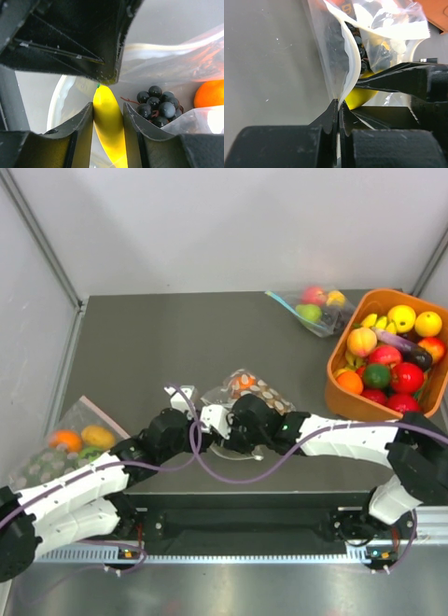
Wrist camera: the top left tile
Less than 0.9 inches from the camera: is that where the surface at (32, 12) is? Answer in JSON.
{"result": false}
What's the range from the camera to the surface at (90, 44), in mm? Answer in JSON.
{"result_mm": 65}
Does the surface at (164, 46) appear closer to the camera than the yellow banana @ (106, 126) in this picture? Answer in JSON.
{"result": false}
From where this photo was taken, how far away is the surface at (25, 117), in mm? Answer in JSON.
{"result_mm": 197}
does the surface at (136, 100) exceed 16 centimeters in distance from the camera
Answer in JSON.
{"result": true}
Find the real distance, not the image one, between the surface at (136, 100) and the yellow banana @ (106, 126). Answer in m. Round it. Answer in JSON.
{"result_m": 0.10}
